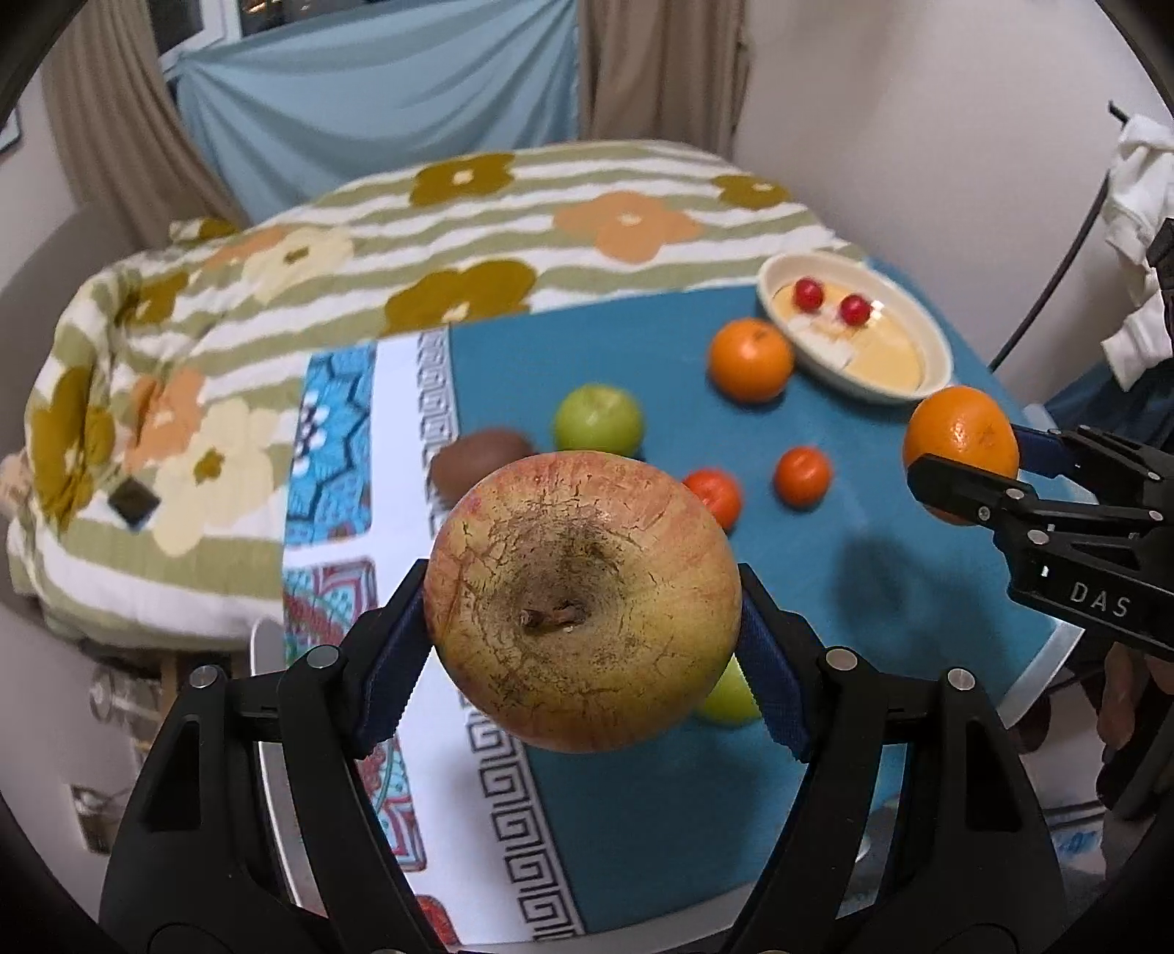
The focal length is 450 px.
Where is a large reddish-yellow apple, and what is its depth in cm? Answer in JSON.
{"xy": [585, 588], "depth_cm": 8.0}
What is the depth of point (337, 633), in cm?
21.0
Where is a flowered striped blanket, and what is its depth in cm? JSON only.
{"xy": [197, 405], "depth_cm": 56.5}
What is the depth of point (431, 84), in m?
1.008
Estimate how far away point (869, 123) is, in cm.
70.8
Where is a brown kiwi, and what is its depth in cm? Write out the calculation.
Pixel: (475, 455)
Edge pixels: (434, 485), (517, 432)
Size in the image = sqrt((517 - 434)^2 + (485 - 432)^2) = 98 px
Real size ≈ 5.6 cm
Distance from the camera = focal length * real size / size in the image = 450 * 5.6 / 98 = 25.7 cm
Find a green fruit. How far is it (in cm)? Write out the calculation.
Pixel: (596, 415)
Edge pixels: (555, 414), (643, 422)
Size in the image = sqrt((643 - 555)^2 + (422 - 414)^2) = 88 px
Real size ≈ 4.9 cm
Distance from the camera = focal length * real size / size in the image = 450 * 4.9 / 88 = 25.1 cm
